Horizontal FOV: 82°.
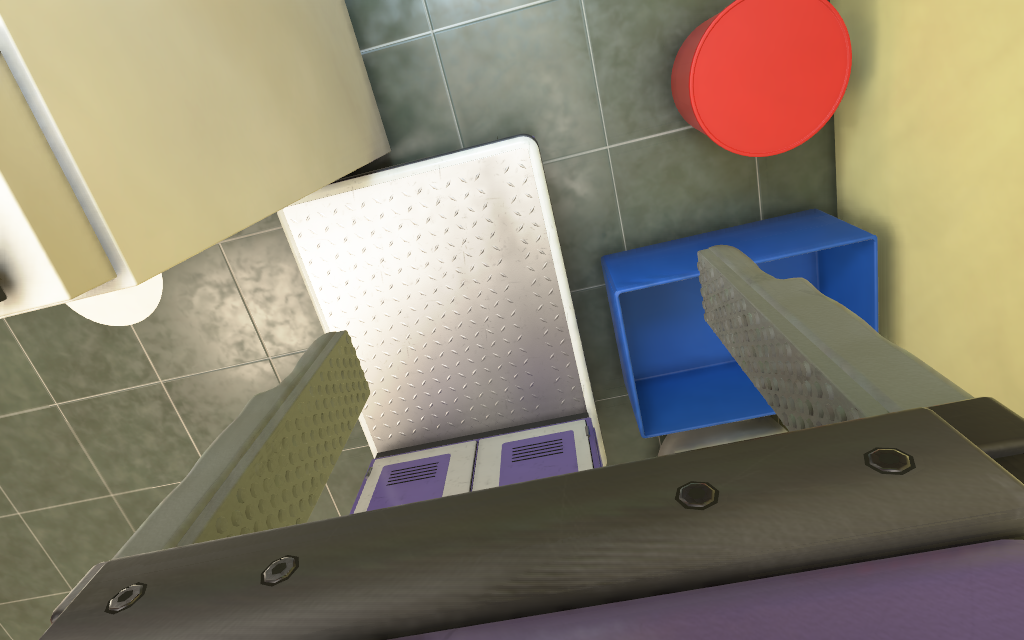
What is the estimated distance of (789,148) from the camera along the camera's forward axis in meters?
1.02

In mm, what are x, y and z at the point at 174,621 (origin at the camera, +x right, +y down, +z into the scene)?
(-39, 35, 68)

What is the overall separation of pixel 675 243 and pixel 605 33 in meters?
0.45

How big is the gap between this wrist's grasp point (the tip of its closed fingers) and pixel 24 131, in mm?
401

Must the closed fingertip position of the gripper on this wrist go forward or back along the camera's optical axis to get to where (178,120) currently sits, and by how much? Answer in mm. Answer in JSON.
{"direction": "forward", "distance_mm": 350}

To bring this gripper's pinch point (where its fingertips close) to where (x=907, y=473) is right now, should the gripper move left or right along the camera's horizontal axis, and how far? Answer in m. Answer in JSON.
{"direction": "right", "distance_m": 0.037}

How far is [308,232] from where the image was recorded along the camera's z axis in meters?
1.13

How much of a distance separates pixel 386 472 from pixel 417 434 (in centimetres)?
11.4

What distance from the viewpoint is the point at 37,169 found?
0.39 meters

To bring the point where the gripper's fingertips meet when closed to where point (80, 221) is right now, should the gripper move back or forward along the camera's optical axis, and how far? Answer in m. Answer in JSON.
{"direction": "forward", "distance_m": 0.229}

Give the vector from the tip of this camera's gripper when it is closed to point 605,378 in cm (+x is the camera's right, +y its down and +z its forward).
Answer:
(22.7, 14.3, 126.3)

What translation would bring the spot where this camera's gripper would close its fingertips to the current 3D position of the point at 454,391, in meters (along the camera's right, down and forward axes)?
(-0.128, 0.152, 1.072)

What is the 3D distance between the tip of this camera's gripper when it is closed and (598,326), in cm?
122.7

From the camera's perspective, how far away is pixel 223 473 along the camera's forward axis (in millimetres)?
119

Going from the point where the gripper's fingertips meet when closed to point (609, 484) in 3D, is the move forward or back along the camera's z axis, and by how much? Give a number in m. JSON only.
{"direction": "back", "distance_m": 0.115}

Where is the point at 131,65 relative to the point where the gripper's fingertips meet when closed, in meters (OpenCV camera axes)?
(-0.321, -0.214, 0.302)

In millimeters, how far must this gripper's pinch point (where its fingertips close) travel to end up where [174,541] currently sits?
111

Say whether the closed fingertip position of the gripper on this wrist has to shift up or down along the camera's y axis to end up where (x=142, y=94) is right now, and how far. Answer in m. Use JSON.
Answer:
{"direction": "up", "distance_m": 0.192}

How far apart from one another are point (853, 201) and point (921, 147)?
0.26 m

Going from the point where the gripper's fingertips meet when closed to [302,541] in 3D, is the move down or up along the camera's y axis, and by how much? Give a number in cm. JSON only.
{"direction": "down", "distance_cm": 2.7}
